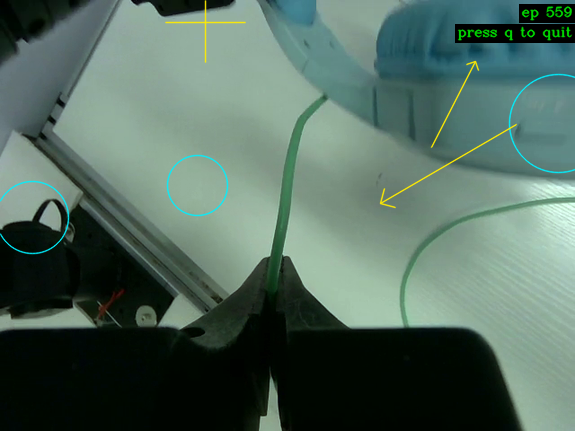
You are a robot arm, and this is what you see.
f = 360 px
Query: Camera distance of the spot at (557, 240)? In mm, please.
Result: About 278 millimetres
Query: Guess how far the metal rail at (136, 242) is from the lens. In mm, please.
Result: About 431 millimetres
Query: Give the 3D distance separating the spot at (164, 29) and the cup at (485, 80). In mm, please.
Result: About 454 millimetres
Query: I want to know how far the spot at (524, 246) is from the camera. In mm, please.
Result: About 286 millimetres
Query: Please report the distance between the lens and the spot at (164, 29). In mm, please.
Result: About 442 millimetres
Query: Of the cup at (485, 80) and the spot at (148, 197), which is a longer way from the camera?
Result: The spot at (148, 197)
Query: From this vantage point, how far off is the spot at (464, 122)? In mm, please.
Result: About 99 millimetres
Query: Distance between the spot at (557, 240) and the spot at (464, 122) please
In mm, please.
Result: About 247 millimetres
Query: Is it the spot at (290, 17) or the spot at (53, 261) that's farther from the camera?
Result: The spot at (53, 261)
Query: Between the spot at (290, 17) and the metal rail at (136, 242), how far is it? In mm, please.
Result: About 354 millimetres
